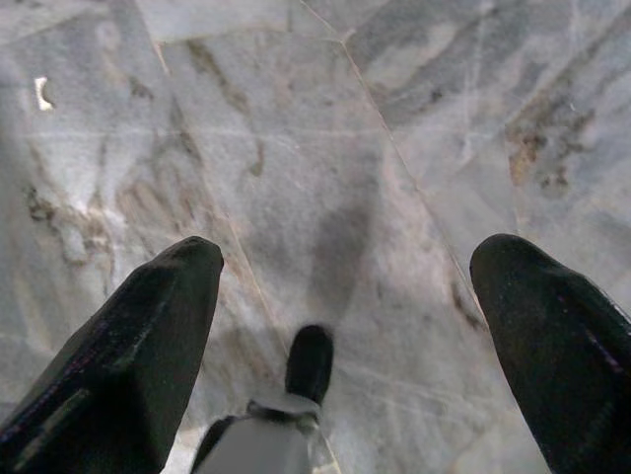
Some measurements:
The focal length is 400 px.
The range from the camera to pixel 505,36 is 28.4 inches.
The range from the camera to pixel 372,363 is 26.1 inches.
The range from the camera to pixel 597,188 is 27.3 inches.
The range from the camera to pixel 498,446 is 25.4 inches.
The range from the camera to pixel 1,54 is 29.2 inches.
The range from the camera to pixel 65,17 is 29.4 inches.
